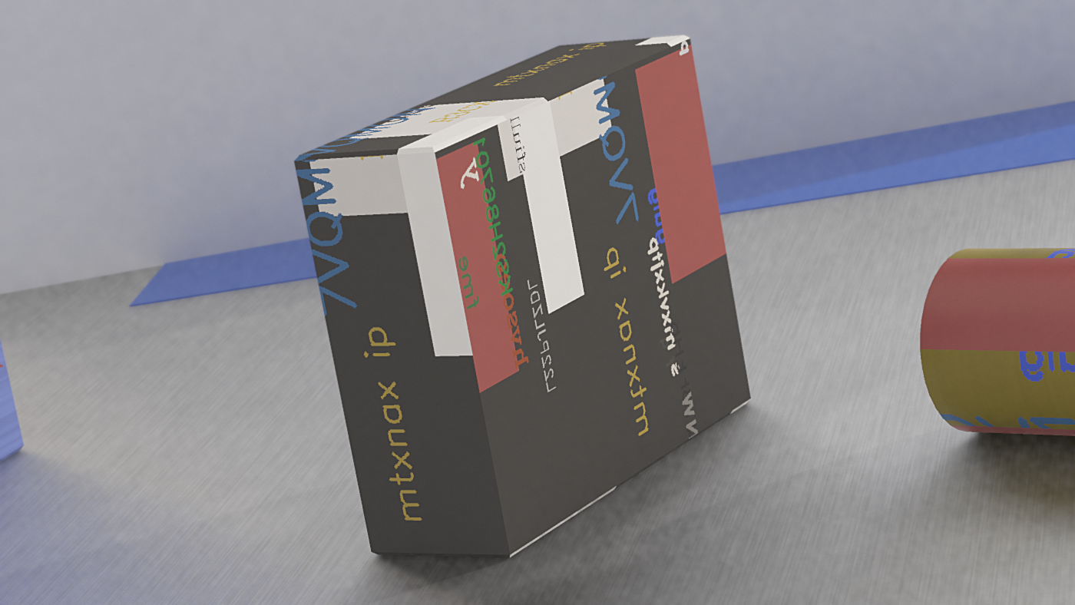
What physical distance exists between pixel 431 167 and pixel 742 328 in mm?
159

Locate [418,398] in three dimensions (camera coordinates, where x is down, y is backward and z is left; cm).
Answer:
(1.7, -56.6, 2.0)

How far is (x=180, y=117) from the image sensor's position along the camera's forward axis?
0.866 metres

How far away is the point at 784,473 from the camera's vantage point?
586mm

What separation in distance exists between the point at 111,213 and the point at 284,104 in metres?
0.055

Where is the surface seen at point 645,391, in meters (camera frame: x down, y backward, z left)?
(0.016, -0.603, -0.020)

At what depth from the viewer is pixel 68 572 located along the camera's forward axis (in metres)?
0.606

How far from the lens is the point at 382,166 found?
0.555m

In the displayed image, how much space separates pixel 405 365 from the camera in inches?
22.24

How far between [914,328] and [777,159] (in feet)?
0.658

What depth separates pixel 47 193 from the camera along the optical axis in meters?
0.870

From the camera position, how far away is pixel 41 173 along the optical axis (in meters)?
0.869

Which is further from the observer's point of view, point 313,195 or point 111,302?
point 111,302

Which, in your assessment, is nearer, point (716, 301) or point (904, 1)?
point (716, 301)

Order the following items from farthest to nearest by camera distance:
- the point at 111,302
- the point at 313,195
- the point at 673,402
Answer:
the point at 111,302
the point at 673,402
the point at 313,195

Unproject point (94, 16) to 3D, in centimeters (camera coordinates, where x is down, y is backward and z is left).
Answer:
(-7.5, -86.0, 11.6)

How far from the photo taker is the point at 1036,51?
86.7cm

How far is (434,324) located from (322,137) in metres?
0.315

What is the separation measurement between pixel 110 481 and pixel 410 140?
0.456 ft

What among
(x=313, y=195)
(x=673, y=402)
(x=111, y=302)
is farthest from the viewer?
(x=111, y=302)

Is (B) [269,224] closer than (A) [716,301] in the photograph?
No

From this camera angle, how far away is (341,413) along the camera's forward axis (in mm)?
685
